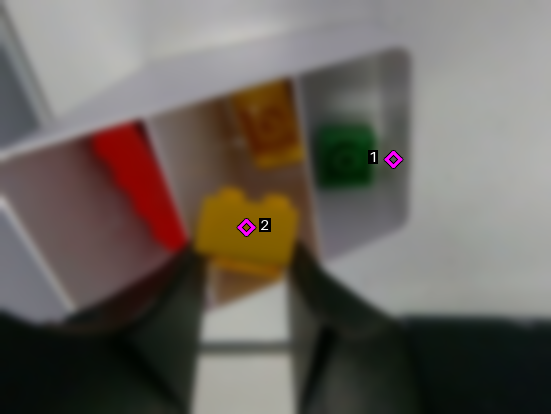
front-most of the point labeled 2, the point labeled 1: the point labeled 2
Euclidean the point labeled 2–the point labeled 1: 11.6 centimeters
